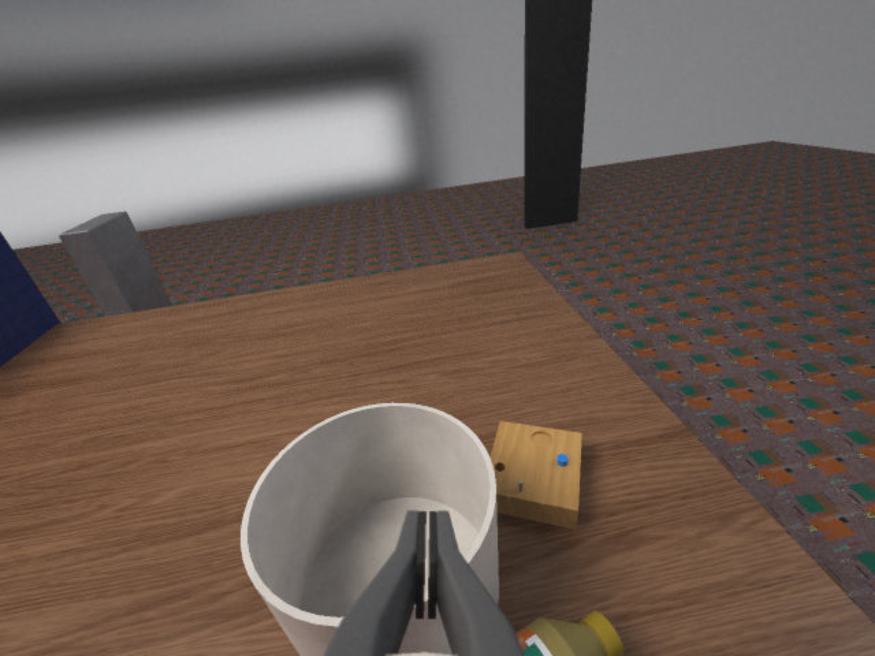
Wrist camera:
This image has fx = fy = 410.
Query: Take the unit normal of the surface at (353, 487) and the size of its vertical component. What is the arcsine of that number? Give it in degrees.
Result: 1
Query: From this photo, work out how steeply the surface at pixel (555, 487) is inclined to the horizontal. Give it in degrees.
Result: 0
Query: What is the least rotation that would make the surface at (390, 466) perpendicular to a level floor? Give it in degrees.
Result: 1
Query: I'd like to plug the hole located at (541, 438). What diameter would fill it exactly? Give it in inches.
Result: 1.0
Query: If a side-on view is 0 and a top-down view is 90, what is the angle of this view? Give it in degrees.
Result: 31
